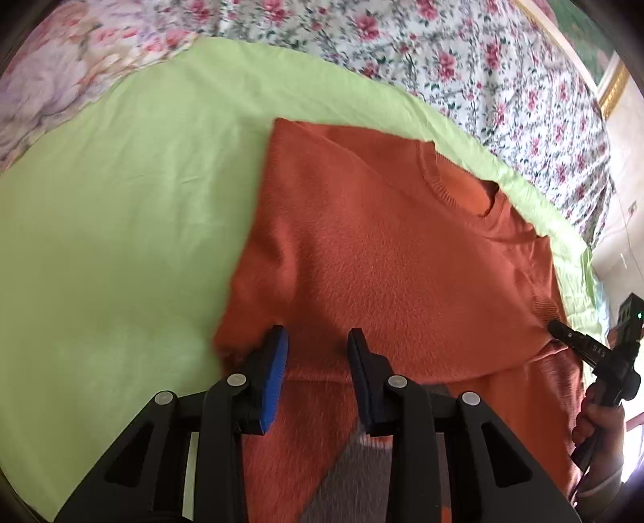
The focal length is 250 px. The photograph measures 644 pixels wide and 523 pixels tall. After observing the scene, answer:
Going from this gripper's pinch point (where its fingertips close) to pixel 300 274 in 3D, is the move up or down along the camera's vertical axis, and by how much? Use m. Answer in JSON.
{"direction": "up", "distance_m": 0.033}

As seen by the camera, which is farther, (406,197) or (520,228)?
(520,228)

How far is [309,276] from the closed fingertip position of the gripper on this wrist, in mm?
33

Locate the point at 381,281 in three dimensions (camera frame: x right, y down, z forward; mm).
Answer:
(39, 6, 150)

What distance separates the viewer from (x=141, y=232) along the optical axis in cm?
12.3

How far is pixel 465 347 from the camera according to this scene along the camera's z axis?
14.9 cm

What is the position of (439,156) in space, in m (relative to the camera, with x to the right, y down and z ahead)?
(0.158, -0.150, 0.269)

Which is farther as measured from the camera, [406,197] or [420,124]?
[420,124]

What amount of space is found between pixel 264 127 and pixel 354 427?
24.3 cm

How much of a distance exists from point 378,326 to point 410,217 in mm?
107

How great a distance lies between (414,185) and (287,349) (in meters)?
0.20

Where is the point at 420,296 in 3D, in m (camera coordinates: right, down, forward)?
(0.070, 0.017, 0.159)

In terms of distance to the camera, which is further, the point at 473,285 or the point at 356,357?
the point at 473,285

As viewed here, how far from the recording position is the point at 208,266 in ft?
0.42

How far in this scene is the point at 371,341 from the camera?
0.13 meters

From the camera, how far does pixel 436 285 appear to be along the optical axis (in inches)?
6.73

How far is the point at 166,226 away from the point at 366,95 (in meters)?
0.31

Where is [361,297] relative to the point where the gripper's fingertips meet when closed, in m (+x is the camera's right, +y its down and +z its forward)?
(0.025, -0.020, 0.008)

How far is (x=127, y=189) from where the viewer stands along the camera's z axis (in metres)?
0.13

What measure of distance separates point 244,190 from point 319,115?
146 mm

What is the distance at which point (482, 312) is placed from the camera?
17.8 centimetres

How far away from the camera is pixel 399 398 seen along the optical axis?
0.07m

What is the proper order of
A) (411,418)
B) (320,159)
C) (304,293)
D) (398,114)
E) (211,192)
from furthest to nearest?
(398,114) > (320,159) > (211,192) > (304,293) > (411,418)

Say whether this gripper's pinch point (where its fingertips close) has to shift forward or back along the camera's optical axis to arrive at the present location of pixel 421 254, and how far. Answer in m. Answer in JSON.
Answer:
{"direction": "forward", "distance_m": 0.049}

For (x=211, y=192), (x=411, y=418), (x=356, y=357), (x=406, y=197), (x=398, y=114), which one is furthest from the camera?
(x=398, y=114)

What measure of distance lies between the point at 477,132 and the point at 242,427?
21.16 inches

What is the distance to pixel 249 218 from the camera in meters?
0.15
